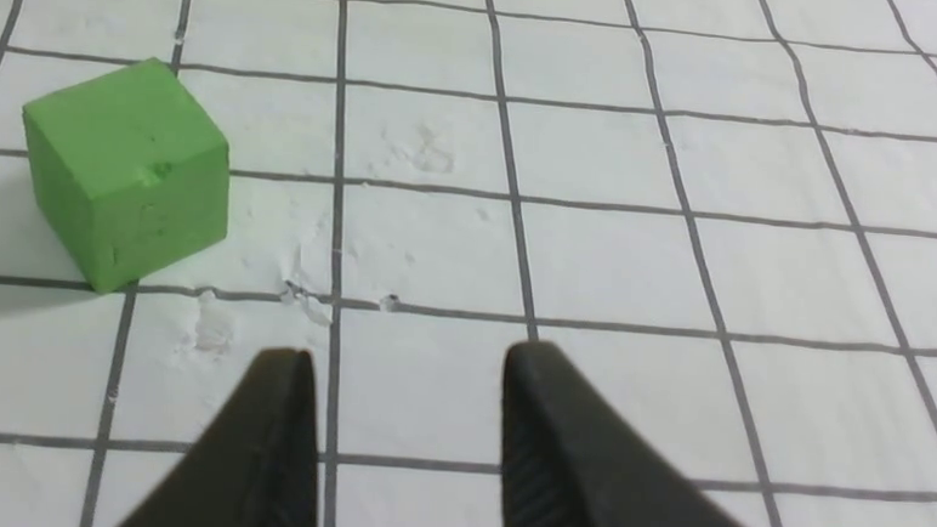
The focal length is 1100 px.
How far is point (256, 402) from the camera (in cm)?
10.1
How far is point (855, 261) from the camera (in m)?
0.293
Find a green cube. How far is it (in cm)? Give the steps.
Pixel: (126, 142)
Opposite edges: (90, 82), (174, 261)
Size in pixels = √((174 - 90)² + (261 - 82)²) = 198 px
True size ≈ 4.6 cm
Distance from the camera = focal length · true size / size in pixels = 1100 · 4.6 / 198 = 25.6 cm
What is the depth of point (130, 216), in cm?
24.0
